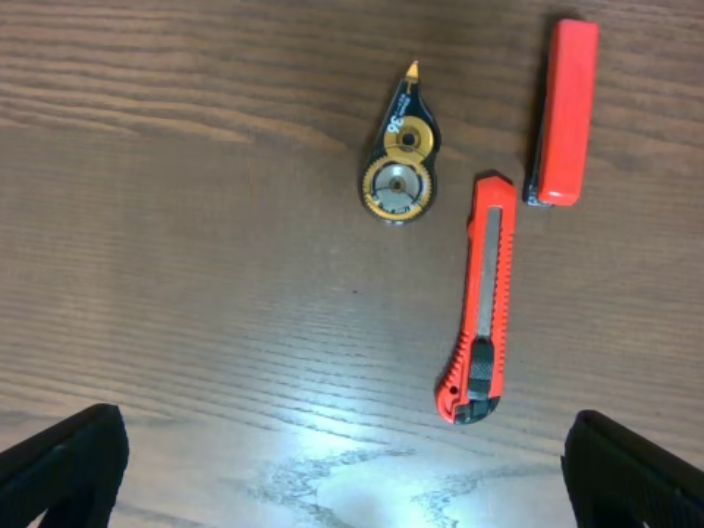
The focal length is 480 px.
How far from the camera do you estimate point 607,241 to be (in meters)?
0.289

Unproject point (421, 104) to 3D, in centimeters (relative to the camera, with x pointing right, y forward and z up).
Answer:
(4.2, 28.7, 9.6)

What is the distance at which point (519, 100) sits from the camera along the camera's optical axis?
29.2cm

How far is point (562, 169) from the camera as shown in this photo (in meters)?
0.250

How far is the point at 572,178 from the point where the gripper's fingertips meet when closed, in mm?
210

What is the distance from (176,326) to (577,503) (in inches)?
10.44

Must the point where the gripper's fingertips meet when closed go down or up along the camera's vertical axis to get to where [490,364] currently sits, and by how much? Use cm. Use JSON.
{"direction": "down", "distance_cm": 2.5}

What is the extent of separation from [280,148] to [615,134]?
0.204 meters

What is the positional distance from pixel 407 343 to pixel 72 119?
0.263 metres

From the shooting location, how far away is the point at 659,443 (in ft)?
0.945

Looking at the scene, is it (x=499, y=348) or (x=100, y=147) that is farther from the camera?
(x=100, y=147)

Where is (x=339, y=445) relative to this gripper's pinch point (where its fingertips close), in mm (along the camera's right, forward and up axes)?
(-5, 205, -80)

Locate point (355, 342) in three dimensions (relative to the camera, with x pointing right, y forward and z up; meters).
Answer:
(0.002, 0.299, -0.049)

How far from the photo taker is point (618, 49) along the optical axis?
0.946 feet

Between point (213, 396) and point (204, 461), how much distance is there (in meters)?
0.043

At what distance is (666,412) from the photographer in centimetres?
28.8

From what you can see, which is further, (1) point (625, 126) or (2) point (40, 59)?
(2) point (40, 59)

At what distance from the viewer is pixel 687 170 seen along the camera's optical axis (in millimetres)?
286

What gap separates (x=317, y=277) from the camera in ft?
0.984

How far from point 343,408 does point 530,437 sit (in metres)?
0.116

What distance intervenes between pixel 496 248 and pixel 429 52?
0.421 feet

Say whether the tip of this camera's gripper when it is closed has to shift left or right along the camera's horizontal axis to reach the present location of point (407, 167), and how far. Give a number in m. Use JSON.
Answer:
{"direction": "right", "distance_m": 0.035}

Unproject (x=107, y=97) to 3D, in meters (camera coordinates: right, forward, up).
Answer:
(-0.160, 0.308, 0.109)

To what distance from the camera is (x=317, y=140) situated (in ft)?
0.982
